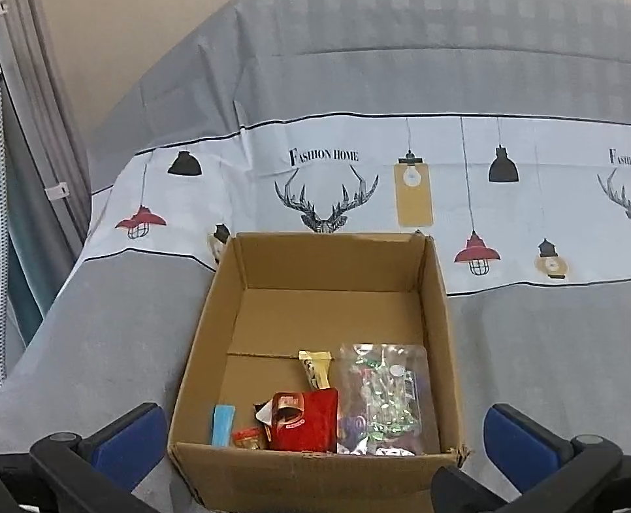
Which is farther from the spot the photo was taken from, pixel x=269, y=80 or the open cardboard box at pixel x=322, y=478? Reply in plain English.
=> That's pixel x=269, y=80.
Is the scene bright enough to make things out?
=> Yes, the scene is lit well enough to make things out.
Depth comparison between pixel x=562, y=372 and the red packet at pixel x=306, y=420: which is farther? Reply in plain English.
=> Farther: pixel x=562, y=372
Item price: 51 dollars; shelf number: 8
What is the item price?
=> The item price is 51 dollars.
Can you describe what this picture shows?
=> An open cardboard box holding a few small packets sits against grey and white printed fabric, with two blue-padded gripper fingers at the lower edges.
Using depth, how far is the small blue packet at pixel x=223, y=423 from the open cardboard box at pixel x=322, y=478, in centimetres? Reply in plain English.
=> 16.9 centimeters or so.
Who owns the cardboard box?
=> I can't tell from the photo who owns it.
